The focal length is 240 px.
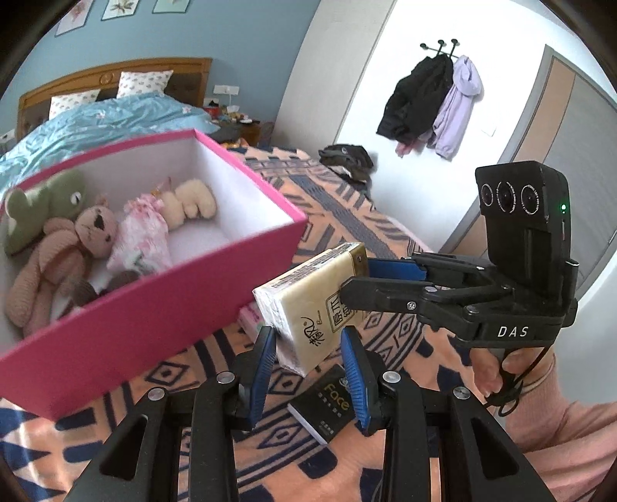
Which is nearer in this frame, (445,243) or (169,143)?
(169,143)

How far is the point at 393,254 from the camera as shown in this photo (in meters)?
0.399

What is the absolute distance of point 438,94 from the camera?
0.899 metres

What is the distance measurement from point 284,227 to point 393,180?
155.9 centimetres

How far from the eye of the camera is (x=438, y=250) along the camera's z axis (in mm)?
1384

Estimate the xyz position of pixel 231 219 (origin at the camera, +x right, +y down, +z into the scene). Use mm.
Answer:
(-93, -63, 269)

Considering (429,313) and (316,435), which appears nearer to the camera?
(429,313)

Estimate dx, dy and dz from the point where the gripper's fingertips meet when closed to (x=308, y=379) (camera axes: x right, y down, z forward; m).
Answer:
(-0.001, 0.064, 0.076)

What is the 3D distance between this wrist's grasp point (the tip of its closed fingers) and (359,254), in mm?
56

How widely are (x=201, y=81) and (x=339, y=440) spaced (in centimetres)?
221.1

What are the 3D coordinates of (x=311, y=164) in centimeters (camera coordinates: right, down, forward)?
(0.5, -27.6, 56.6)

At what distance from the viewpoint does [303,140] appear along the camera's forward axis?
1.956 meters

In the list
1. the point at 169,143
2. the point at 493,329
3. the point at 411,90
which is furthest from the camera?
the point at 411,90

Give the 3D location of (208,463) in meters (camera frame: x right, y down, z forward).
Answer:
(-0.025, 0.047, 0.040)

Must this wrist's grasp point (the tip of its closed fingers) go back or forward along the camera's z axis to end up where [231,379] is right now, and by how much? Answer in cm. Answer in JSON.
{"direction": "back", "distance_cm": 5.6}

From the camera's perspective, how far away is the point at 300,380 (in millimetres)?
203

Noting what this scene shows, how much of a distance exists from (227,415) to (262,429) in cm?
13.0

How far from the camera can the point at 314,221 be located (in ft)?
1.254

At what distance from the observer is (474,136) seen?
0.956 metres

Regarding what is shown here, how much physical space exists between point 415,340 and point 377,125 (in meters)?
1.634

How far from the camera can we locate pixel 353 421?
188 millimetres

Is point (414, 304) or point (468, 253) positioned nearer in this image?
point (414, 304)

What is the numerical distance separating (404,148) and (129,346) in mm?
1622

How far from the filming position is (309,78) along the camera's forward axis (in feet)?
5.356

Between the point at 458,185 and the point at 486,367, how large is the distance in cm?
138.8

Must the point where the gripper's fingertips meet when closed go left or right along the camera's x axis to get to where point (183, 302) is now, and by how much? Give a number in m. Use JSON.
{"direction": "left", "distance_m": 0.082}

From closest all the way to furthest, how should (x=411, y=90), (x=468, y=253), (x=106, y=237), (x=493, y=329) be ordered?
(x=493, y=329) → (x=106, y=237) → (x=411, y=90) → (x=468, y=253)
